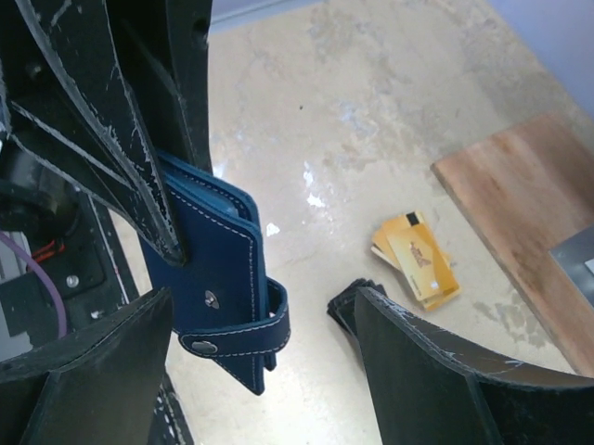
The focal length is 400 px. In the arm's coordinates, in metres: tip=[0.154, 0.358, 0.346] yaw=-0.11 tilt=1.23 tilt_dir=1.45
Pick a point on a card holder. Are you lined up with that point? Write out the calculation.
Card holder: pixel (230, 300)
Where the gripper would land if lowered straight down: (264, 299)
Error right in the picture: about -0.012 m
Error up in the picture: about 0.001 m
Picture right, in the arm's axes = (cos(yaw), sin(yaw)) = (cos(-0.11), sin(-0.11)) = (0.994, -0.110)
Picture up, in the arm's axes = (-sin(yaw), cos(yaw)) = (0.110, 0.994)
Move = error right * picture right + error up * picture up = -0.012 * (0.994, -0.110) + 0.001 * (0.110, 0.994) = (-0.012, 0.002) m
Goal = tip + move = (0.154, 0.358) + (-0.012, 0.002) = (0.142, 0.360) m
Distance to move = sqrt((-0.012)^2 + 0.002^2) = 0.012 m
Lined up (within 0.02 m)? 0.012 < 0.02, so yes
